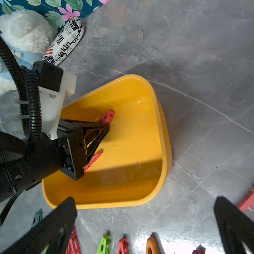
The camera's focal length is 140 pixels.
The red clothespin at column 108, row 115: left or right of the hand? left
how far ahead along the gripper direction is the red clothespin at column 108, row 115 about 186 millimetres
